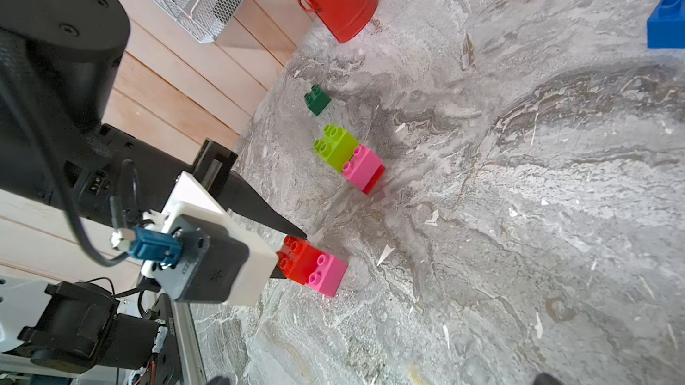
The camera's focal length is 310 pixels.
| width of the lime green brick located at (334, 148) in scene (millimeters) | 33 |
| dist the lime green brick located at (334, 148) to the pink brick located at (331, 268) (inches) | 3.9 |
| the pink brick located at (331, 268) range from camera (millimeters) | 276 |
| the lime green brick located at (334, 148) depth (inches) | 11.0 |
